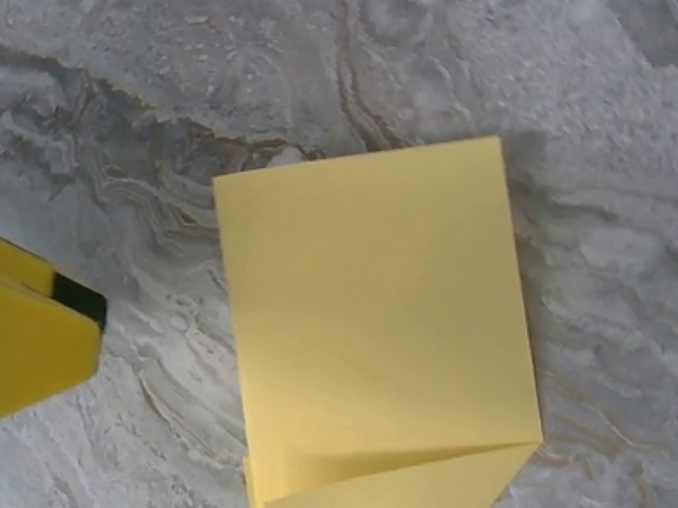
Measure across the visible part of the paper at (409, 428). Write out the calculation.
Actual size ≈ 9.5 cm
Endpoints: (248, 450), (538, 411)
Size in the image = √((538 - 248)² + (450 - 411)²) = 293 px
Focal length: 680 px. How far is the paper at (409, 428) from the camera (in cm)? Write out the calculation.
Distance = focal length × actual size / size in the image = 680 × 9.5 / 293 = 22.0 cm
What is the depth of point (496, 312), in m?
0.219
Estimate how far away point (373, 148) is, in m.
0.269
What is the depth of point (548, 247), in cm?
22.9
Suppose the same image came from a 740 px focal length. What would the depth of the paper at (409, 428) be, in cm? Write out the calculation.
Distance = focal length × actual size / size in the image = 740 × 9.5 / 293 = 24.0 cm
